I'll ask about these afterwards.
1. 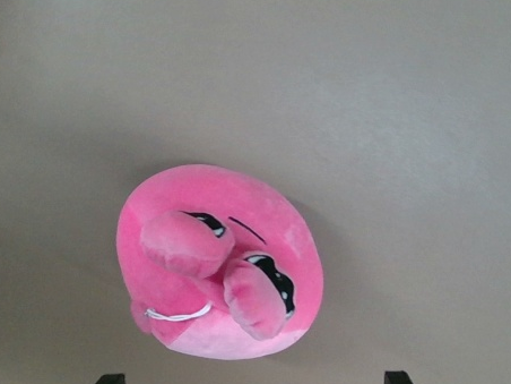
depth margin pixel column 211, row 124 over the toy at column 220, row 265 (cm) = 16.9
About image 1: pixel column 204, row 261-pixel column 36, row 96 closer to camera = pixel column 204, row 261
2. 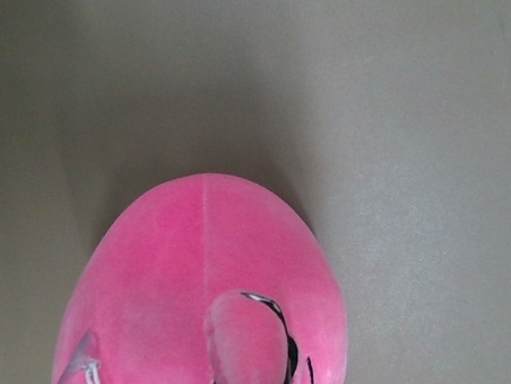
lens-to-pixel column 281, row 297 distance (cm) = 18.6
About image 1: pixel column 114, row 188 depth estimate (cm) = 45.4
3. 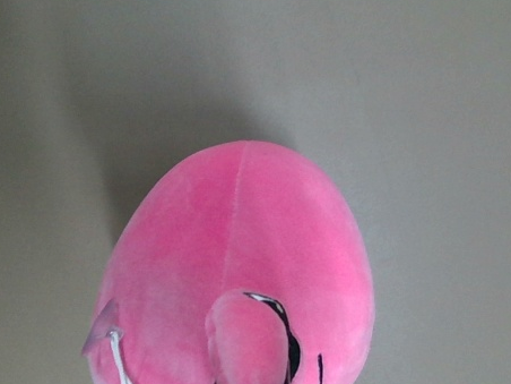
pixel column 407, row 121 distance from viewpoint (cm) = 35.2
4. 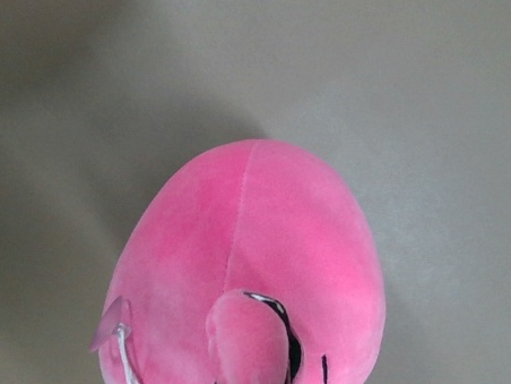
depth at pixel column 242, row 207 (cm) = 18.4
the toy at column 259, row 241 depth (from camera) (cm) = 17.3
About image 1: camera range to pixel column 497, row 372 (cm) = 42.1
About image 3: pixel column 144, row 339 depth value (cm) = 17.0
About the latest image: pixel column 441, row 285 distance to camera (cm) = 39.5
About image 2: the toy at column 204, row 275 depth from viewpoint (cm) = 18.9
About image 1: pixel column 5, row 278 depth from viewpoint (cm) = 47.8
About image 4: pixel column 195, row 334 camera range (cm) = 14.9
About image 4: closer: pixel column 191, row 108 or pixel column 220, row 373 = pixel column 220, row 373
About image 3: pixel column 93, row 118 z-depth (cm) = 35.6
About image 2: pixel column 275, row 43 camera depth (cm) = 29.2
